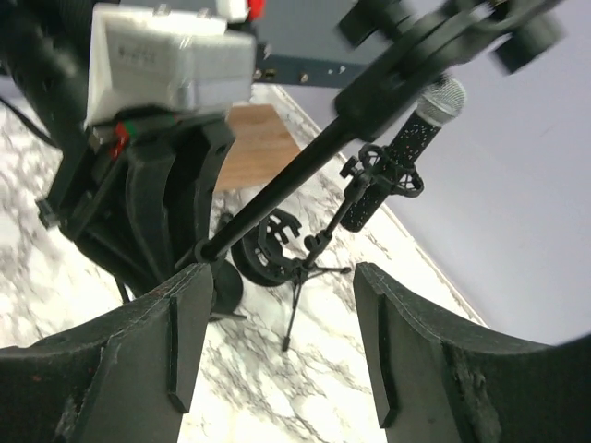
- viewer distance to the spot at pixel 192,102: 13cm
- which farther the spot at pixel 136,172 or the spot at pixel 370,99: The spot at pixel 136,172
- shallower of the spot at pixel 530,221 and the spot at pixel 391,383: The spot at pixel 391,383
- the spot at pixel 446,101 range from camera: 40cm
